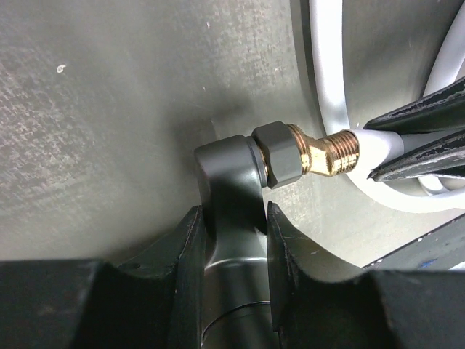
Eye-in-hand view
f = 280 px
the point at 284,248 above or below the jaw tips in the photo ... below
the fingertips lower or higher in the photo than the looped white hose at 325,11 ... lower
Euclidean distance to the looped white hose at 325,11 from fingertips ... 10.2 centimetres
